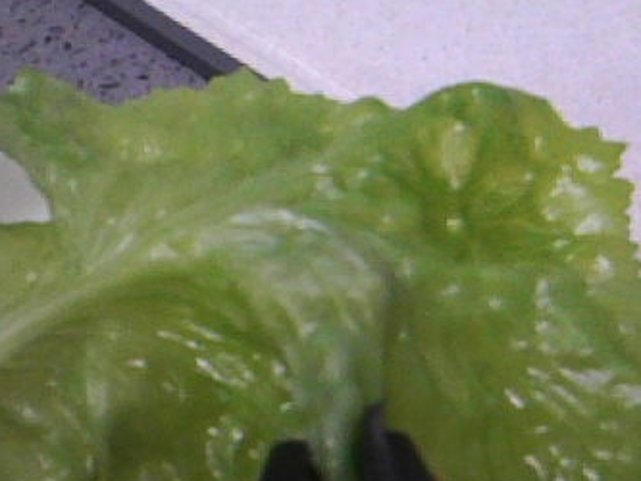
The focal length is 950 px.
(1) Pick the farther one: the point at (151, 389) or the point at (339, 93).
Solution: the point at (339, 93)
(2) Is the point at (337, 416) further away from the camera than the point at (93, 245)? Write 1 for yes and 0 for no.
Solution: 0
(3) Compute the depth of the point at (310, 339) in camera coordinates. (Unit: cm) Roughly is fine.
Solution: approx. 12 cm
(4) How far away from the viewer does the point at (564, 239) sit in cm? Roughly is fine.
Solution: approx. 15 cm
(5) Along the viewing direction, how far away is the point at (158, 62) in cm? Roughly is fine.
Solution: approx. 25 cm
